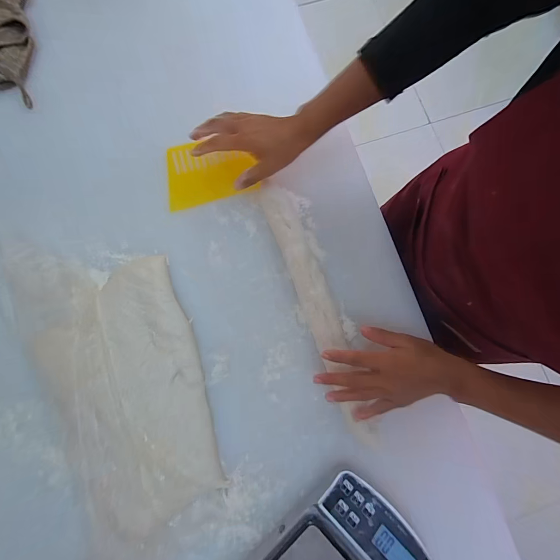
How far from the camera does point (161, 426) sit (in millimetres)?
388

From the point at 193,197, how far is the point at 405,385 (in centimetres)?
39.6

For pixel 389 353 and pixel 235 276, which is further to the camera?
pixel 235 276

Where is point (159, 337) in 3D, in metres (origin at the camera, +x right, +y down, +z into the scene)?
(-0.163, 0.078, 0.412)

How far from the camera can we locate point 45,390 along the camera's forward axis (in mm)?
401

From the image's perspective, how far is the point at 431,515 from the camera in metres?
0.917

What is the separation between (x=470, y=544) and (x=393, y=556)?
28.32 inches

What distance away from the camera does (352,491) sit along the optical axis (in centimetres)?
37.6

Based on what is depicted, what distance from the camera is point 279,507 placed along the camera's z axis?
0.399 m

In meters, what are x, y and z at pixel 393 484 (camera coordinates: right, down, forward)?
(0.373, 0.669, 1.000)

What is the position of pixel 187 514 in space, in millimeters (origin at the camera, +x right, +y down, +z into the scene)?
(-116, 296, 385)

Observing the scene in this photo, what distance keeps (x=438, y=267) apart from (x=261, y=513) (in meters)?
0.394

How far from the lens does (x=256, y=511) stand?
0.402m

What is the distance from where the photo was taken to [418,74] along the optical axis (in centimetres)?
34.2

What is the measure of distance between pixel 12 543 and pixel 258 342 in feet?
1.259

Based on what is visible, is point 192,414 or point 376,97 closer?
point 376,97

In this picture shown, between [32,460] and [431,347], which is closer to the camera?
[431,347]

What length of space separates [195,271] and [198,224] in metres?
0.072

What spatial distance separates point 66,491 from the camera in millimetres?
396

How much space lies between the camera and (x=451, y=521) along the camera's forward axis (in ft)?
2.933

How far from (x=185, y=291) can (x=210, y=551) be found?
34.1 centimetres
